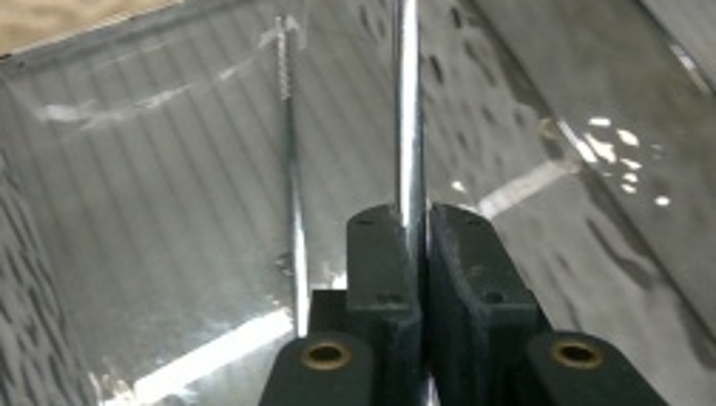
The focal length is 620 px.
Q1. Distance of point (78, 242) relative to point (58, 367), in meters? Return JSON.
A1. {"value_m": 0.056}

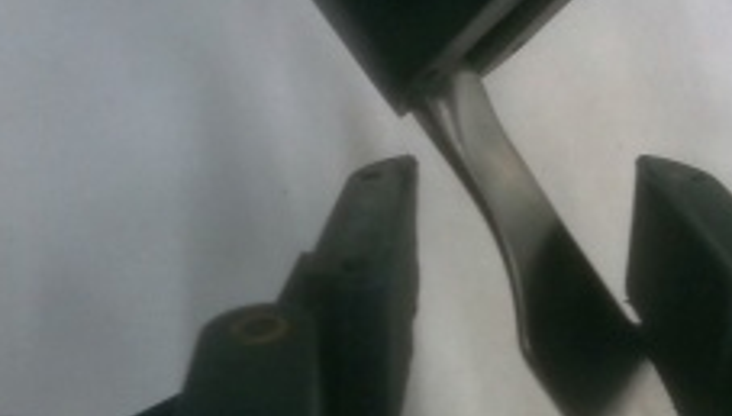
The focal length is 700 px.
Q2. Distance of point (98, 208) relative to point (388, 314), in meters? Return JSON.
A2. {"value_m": 0.069}

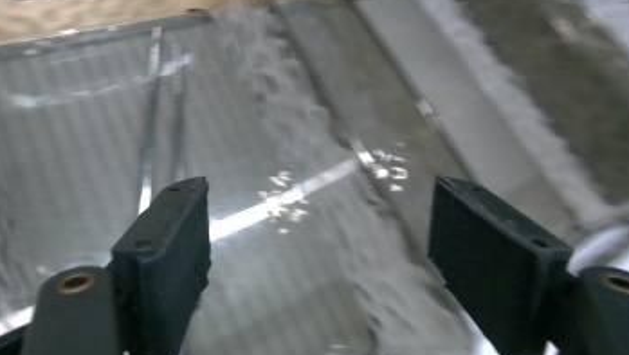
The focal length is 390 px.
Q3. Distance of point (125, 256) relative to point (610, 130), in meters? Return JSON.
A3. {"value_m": 0.312}

